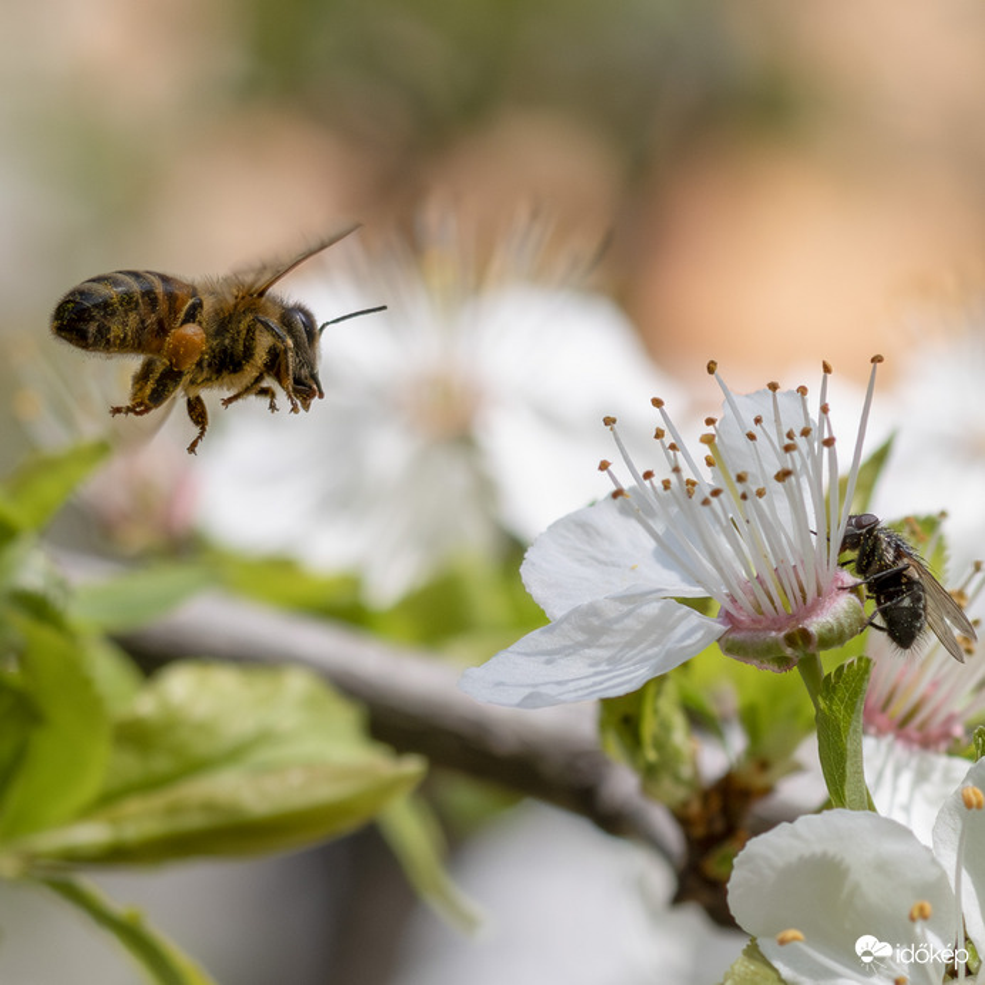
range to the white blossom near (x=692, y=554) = 8 cm.
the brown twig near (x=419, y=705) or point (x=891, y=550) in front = Point (x=891, y=550).
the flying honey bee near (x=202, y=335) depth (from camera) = 9 cm.
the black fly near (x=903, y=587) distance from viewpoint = 8 cm.
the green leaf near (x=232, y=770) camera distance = 9 cm.
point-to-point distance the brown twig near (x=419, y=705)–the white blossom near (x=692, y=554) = 3 cm.
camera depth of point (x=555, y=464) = 13 cm.
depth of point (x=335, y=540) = 13 cm.
